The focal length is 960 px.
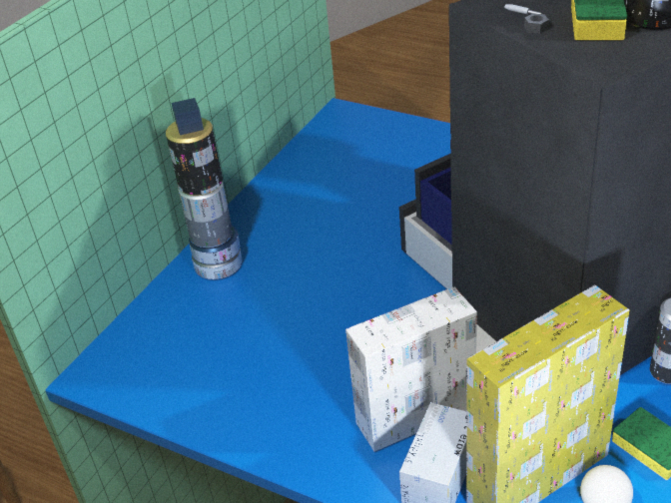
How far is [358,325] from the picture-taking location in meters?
1.288

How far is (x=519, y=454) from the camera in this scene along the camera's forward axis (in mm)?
1179

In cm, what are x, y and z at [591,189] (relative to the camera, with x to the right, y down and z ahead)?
(30.9, -7.5, 115.2)

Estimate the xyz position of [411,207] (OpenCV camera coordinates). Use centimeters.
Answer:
(13.0, -7.5, 163.3)

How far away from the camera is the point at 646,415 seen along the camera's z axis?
1.342 m

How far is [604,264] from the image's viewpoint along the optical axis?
125.0cm

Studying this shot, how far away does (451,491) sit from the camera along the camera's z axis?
1253 millimetres

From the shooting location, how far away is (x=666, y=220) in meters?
1.277

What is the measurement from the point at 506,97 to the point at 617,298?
0.325 metres

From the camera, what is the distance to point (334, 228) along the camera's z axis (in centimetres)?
177.3

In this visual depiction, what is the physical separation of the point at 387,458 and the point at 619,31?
654 millimetres

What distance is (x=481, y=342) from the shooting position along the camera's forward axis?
1.513 meters

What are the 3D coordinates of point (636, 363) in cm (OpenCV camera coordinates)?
(45.6, 17.0, 144.5)

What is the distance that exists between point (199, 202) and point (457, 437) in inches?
23.15

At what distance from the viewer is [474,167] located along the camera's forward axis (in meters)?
1.357

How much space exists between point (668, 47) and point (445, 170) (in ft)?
1.624

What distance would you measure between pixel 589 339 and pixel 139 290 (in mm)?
841

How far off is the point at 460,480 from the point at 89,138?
742 millimetres
